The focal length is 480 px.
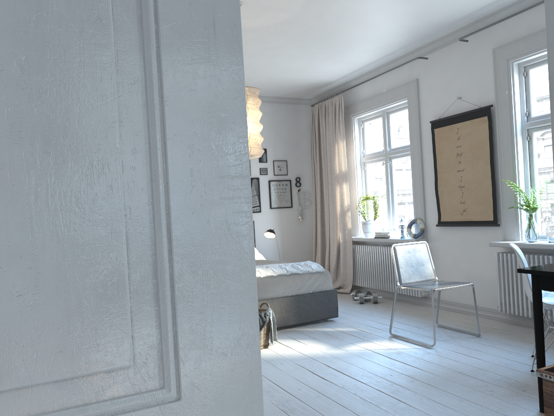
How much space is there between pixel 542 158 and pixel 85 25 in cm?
445

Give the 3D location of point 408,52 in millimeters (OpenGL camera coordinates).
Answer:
(1454, 1815, -5315)

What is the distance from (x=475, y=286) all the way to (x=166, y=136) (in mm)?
4737

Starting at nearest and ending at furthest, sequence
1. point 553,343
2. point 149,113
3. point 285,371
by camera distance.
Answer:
point 149,113
point 285,371
point 553,343

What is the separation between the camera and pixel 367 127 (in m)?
6.42

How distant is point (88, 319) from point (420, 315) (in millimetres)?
4716

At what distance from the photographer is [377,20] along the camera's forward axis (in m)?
4.34

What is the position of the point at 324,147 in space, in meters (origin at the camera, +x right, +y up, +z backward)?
(0.67, 0.98, -6.77)

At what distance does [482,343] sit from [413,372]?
907mm

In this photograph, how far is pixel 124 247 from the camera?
2.04 feet

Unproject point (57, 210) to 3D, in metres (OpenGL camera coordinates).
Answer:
(-0.27, 0.01, -0.59)

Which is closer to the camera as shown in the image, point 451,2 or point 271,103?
point 451,2

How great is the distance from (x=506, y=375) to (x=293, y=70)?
158 inches

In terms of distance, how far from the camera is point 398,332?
429 cm

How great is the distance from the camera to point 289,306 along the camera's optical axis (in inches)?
183

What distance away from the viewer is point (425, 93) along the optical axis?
5262 millimetres

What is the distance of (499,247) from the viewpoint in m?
4.53

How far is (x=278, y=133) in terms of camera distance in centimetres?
709

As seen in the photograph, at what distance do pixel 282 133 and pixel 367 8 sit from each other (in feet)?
10.4

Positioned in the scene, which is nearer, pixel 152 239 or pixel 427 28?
pixel 152 239

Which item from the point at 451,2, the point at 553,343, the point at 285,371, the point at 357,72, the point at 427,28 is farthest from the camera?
the point at 357,72

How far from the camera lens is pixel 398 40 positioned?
16.1 ft

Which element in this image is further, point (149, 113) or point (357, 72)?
point (357, 72)
